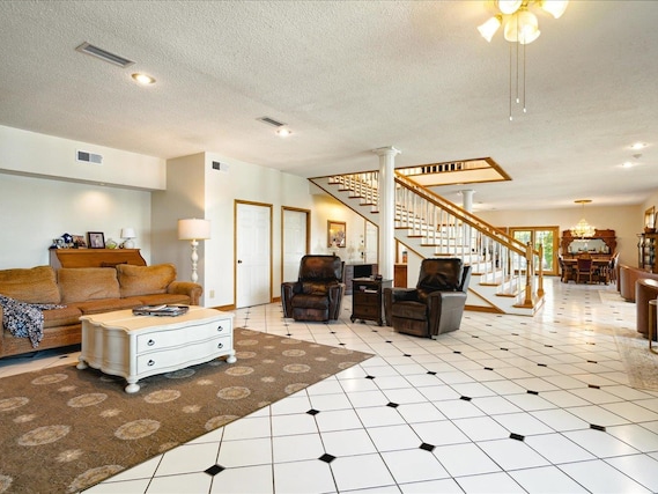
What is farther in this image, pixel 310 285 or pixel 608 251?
pixel 608 251

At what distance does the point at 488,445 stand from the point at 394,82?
3.01 meters

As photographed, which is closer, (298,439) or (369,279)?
(298,439)

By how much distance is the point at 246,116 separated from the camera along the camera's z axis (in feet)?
14.2

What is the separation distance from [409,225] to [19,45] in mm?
6087

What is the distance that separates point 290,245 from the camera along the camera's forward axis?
25.9 feet

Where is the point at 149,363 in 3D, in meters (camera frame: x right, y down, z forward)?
(-1.50, 0.98, 3.07)

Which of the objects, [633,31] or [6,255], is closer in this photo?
[633,31]

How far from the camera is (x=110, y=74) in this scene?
132 inches

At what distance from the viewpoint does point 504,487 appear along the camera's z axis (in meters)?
1.77

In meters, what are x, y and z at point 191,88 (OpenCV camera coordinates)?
(-1.35, -1.56, 3.59)

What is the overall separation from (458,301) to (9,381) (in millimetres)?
4741

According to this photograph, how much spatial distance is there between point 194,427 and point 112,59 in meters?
2.97

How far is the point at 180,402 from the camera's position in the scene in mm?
2793

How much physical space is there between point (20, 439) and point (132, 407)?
2.01 ft

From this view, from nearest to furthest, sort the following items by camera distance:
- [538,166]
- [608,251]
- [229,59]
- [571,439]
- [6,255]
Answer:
[571,439], [229,59], [6,255], [538,166], [608,251]

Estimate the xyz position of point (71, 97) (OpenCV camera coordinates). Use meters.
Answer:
(-2.72, -1.58, 3.92)

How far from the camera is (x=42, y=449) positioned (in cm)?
217

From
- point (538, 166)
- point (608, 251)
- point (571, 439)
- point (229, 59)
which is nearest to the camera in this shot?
point (571, 439)

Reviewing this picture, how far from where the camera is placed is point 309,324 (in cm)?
547

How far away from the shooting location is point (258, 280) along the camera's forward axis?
7.17 m

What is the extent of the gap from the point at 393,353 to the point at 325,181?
5.02 m

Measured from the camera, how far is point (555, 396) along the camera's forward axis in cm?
283
